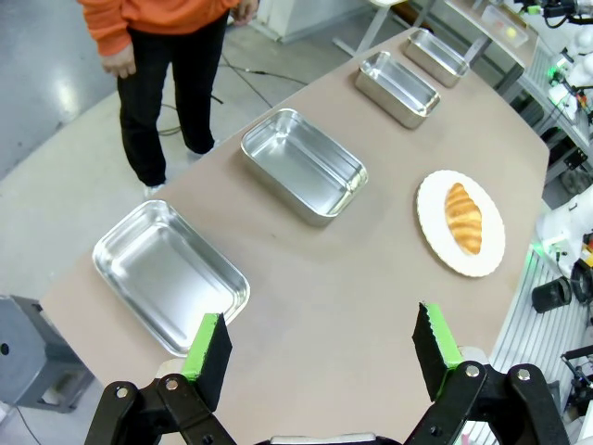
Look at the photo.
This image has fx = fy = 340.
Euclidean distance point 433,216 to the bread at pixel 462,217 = 6.0cm
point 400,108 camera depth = 63.1cm
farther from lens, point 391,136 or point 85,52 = point 85,52
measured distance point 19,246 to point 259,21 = 202.1cm
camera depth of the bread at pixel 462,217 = 57.2cm
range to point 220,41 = 92.0cm
